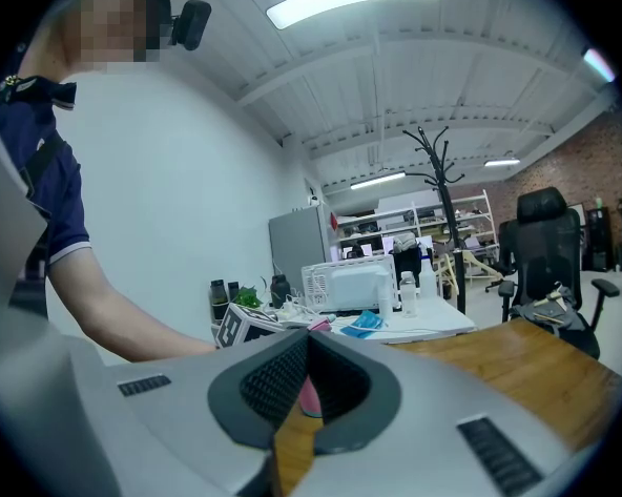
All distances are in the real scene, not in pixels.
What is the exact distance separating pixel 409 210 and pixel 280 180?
9.689 ft

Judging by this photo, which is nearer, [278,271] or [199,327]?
[199,327]

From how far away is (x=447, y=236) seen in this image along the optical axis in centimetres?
282.5

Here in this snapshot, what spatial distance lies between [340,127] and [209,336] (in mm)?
2866

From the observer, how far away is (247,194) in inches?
52.35

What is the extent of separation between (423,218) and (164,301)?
14.541ft

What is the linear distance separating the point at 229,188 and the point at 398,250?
78.05 inches

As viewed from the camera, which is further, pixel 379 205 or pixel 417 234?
pixel 379 205

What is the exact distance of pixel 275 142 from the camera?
2.01 meters

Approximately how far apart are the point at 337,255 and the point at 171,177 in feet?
4.57

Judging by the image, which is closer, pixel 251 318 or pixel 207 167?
pixel 251 318

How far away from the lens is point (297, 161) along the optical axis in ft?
6.66

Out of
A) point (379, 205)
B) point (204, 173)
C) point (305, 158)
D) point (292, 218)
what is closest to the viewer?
point (204, 173)

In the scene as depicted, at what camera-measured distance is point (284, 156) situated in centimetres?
211.1

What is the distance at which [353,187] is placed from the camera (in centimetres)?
326.9

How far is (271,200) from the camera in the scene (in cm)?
169.1

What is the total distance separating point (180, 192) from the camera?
0.76 meters

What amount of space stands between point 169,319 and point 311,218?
118.9 centimetres

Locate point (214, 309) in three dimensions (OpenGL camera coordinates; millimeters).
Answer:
(-541, -344, -783)

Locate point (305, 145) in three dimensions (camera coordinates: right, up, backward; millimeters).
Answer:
(-86, 1712, -2397)

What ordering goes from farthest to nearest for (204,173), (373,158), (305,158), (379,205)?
1. (379,205)
2. (373,158)
3. (305,158)
4. (204,173)

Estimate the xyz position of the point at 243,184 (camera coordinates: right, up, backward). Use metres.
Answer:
(-0.597, 0.572, -1.298)

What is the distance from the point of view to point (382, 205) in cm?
428.5
